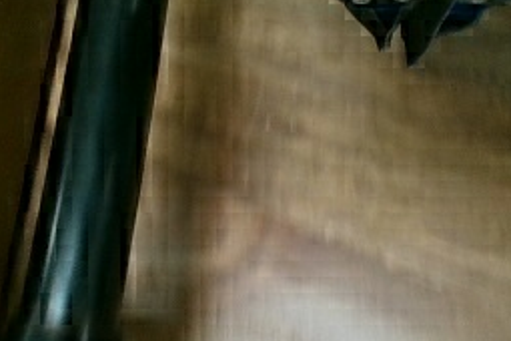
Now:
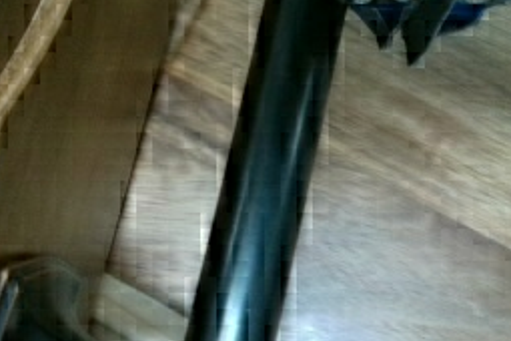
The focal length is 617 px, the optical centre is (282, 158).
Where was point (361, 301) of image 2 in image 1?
hidden
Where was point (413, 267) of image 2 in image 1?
hidden
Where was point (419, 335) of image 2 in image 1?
hidden
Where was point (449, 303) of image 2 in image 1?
hidden
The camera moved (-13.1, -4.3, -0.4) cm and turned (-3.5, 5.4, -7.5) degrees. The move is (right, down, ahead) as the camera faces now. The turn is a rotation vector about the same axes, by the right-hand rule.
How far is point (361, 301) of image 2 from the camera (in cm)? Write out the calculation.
Match in image 1: hidden, so can't triangulate
Depth ≈ 20.9 cm
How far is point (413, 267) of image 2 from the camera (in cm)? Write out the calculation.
Match in image 1: hidden, so can't triangulate
Depth ≈ 21.1 cm
